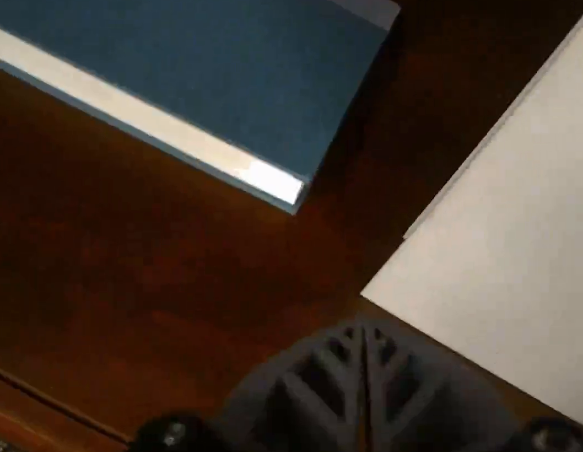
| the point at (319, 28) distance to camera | 11.7 in |
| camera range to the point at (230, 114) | 10.0 in |
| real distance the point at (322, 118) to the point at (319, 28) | 2.6 in |
